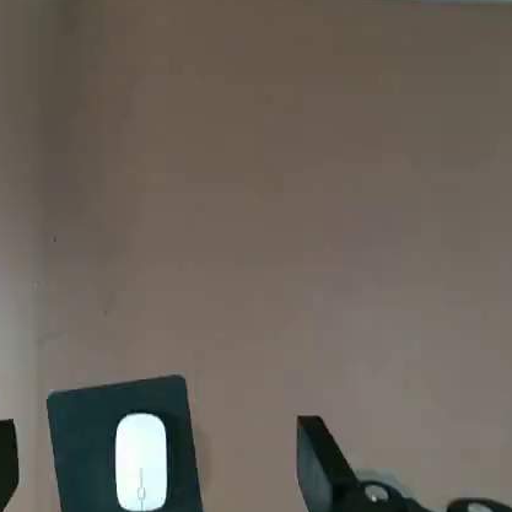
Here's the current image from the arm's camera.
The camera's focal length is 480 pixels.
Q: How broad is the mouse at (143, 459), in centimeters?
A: Somewhere near 5.6 centimeters.
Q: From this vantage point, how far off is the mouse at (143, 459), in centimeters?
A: 51.6 centimeters or so.
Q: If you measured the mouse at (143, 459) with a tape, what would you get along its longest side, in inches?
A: Somewhere around 4.2 inches.
